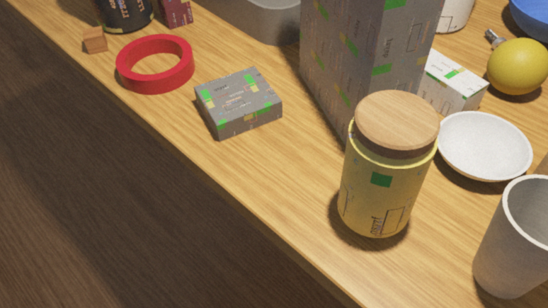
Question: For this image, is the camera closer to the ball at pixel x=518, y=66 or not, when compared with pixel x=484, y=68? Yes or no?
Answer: yes

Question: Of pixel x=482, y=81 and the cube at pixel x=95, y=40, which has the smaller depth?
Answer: I'd say pixel x=482, y=81.

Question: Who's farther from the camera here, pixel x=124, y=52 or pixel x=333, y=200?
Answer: Pixel x=124, y=52 is further away.

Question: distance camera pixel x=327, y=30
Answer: Estimated at 432 mm.

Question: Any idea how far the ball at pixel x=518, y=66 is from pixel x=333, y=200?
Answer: Straight line: 264 mm.

